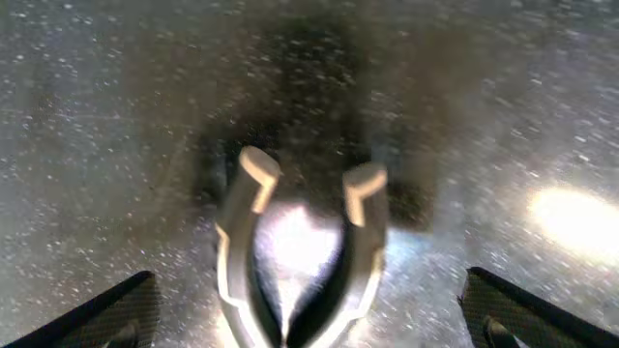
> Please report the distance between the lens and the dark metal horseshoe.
That's 0.106 metres.
